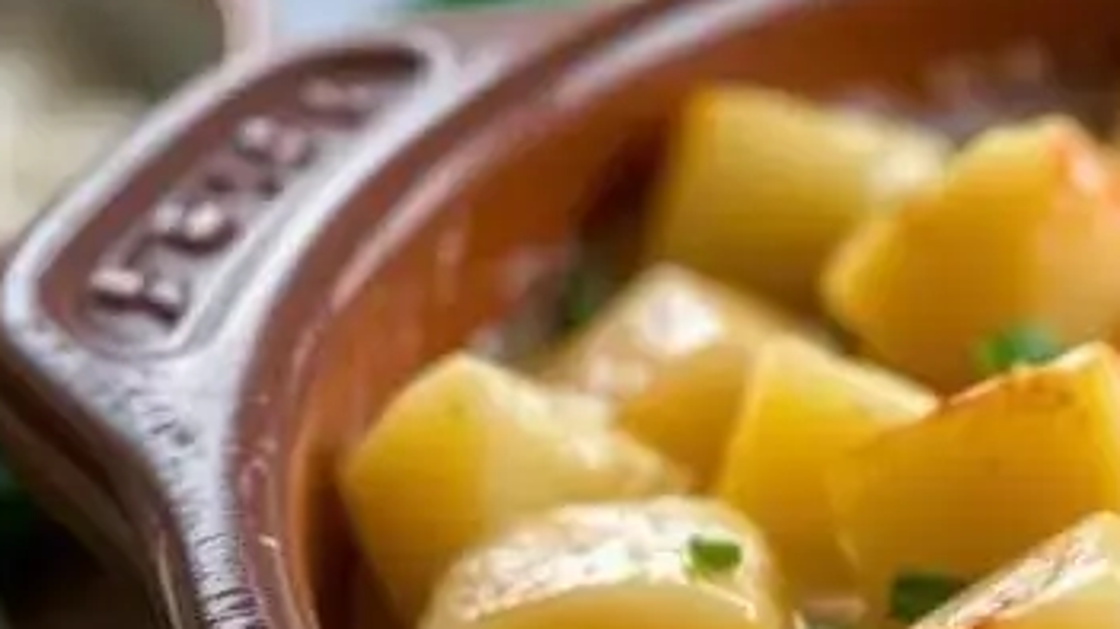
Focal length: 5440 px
- sensor-to-ceramic dish handle distance: 43 centimetres
